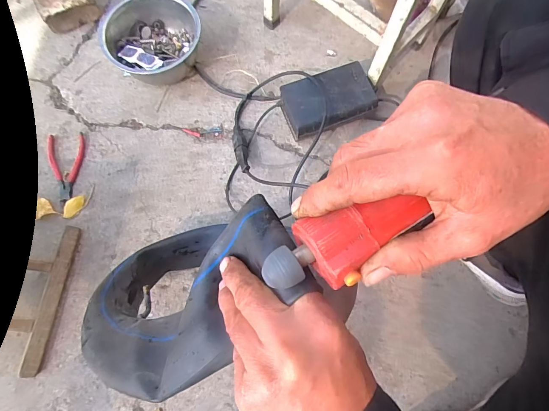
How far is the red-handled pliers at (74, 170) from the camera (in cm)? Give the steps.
Opposite edges: (82, 133), (63, 208)
Actual span across the view ≈ 14.0 cm
Apparent span = √((82 − 63)² + (208 − 133)²) = 77 px
Focal length ≈ 340 px
Distance = focal length × actual span / apparent span = 340 × 14.0 / 77 = 61.8 cm
